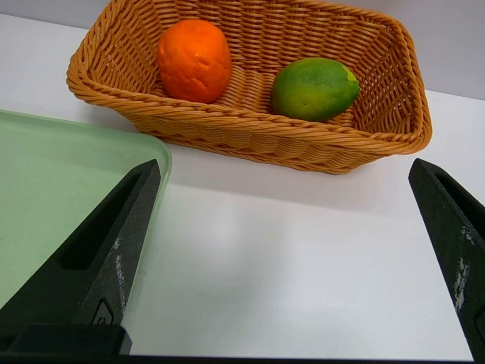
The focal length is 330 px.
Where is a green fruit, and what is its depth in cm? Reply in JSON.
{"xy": [314, 88], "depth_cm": 30.7}
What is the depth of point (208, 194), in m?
0.317
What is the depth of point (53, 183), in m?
0.298
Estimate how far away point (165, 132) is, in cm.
31.9
